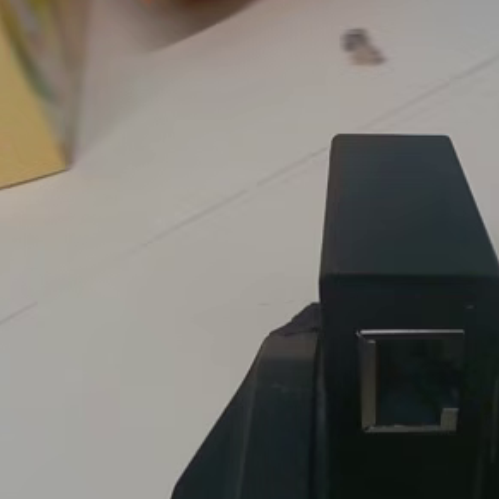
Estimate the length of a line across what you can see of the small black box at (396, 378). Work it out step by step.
Real size ≈ 1.8 cm
Edges: (324, 378), (494, 378)
Size in pixels = 494 − 324 = 170 px
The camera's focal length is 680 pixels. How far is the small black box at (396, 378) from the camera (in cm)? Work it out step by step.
Depth = focal length × real size ÷ size in pixels = 680 × 1.8 ÷ 170 = 7.2 cm
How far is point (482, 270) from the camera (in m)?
0.070
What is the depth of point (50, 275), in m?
0.188
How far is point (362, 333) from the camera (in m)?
0.072
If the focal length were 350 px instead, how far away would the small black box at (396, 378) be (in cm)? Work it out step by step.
Depth = focal length × real size ÷ size in pixels = 350 × 1.8 ÷ 170 = 3.7 cm
